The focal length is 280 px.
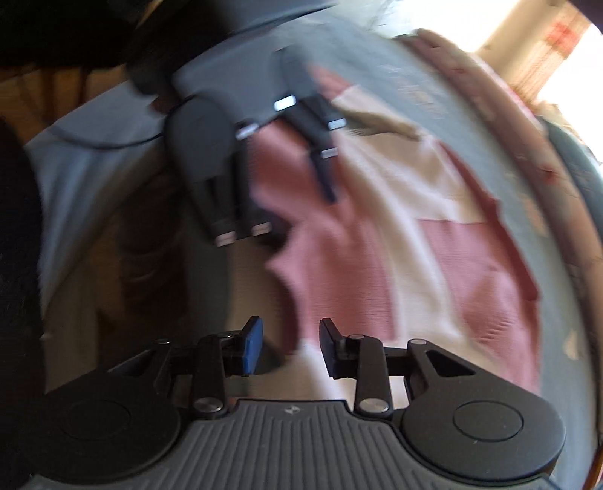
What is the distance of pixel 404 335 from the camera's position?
244 millimetres

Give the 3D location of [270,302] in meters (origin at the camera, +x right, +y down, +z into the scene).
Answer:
(-0.018, 0.034, 0.222)

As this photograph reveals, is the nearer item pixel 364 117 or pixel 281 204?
pixel 281 204

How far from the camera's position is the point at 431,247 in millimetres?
316

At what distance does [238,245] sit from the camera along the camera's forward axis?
0.233 m

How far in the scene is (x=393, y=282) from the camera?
26.8cm

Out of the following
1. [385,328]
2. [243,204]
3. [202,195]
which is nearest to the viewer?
[202,195]

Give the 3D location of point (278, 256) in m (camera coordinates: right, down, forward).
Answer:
(-0.013, -0.003, 0.242)

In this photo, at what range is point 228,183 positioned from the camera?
0.504 ft

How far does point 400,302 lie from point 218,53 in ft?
0.838

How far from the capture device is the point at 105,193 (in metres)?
0.266

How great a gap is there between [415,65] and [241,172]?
1.045 m

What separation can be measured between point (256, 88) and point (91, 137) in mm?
225

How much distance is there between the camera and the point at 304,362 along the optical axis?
0.620 feet

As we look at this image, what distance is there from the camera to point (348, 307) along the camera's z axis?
0.241 m

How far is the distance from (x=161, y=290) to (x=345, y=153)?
47.8 cm

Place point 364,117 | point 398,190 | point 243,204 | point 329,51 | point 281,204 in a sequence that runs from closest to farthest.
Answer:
point 243,204 → point 281,204 → point 398,190 → point 364,117 → point 329,51

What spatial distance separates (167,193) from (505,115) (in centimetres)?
115.8

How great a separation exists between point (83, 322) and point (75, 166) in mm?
185

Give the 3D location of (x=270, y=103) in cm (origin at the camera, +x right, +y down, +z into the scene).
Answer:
(-1.4, -10.1, 16.1)

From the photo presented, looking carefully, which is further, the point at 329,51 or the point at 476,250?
the point at 329,51

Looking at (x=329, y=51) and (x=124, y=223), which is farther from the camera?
(x=329, y=51)

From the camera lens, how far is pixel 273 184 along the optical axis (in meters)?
0.278
